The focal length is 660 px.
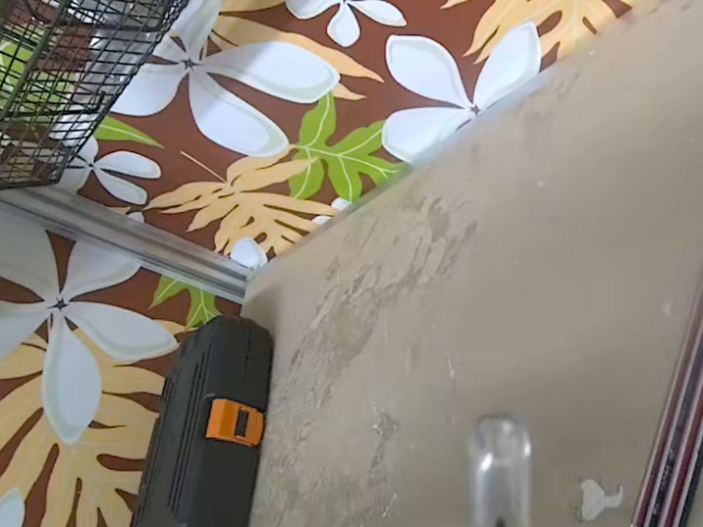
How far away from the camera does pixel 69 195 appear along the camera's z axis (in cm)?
89.4

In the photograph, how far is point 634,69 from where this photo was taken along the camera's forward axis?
457 millimetres

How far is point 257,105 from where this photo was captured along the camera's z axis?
2.307 feet

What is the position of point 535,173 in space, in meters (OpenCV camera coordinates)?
(0.151, -0.069, 0.515)

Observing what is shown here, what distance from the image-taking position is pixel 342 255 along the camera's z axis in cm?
75.0

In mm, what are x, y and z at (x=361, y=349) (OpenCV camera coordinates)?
(16, 74, 646)

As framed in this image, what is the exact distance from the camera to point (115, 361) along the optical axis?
89.7 cm

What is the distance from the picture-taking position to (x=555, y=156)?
1.645ft

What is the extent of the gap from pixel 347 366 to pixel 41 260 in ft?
1.425

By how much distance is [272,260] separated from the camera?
0.905 metres

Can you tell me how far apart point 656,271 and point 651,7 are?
0.749ft

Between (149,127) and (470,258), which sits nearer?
(470,258)

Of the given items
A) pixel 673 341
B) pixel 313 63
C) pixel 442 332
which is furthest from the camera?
pixel 313 63

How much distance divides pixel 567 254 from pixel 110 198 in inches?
24.63

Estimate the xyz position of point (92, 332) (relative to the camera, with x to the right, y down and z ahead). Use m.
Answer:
(-0.299, 0.073, 0.893)

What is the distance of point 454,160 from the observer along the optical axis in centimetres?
62.2

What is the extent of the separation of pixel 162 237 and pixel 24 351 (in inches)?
7.72

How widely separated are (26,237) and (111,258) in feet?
0.313

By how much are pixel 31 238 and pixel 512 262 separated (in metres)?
0.626

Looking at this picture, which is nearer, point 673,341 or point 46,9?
point 673,341

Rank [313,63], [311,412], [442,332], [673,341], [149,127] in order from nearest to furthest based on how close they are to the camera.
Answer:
[673,341] < [442,332] < [313,63] < [311,412] < [149,127]

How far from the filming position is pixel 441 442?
19.79 inches

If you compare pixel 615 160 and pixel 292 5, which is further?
pixel 292 5
